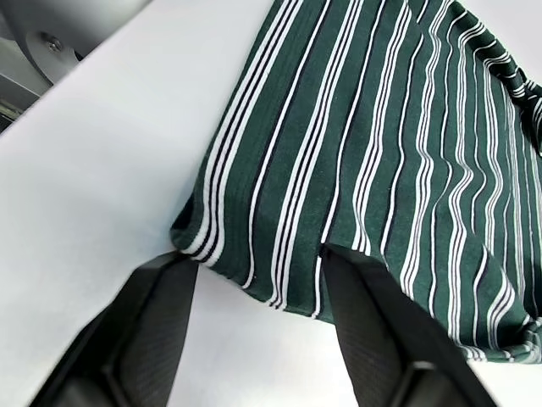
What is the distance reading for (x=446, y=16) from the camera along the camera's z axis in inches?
9.68

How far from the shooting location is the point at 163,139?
4.28 inches

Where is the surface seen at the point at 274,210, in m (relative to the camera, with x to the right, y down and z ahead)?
(0.003, -0.005, 0.118)

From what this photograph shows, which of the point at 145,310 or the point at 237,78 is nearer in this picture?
the point at 145,310

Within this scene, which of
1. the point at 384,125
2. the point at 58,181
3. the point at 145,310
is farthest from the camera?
the point at 384,125

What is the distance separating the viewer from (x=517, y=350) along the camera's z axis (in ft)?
0.564

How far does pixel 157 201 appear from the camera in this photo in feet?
0.337

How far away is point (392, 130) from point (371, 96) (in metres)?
0.027

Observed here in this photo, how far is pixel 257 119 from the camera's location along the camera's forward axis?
4.97 inches

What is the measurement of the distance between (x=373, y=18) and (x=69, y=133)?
0.214 meters

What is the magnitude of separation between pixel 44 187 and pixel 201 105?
0.070 metres

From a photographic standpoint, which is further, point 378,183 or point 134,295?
point 378,183

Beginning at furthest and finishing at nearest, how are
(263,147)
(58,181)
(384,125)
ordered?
(384,125), (263,147), (58,181)

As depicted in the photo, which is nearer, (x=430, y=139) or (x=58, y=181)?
(x=58, y=181)

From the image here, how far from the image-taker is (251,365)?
110mm

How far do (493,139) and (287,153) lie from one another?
0.814 ft

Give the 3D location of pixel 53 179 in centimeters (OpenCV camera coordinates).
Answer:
(-7.7, -1.5, 9.1)

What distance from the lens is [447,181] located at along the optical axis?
7.46 inches

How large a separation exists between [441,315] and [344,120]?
13.7cm

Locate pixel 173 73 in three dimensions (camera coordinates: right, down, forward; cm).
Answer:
(-4.4, -6.7, 11.7)

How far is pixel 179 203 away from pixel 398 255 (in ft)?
0.414

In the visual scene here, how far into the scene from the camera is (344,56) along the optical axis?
16.7 cm

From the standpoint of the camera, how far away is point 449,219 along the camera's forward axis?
18.1 centimetres
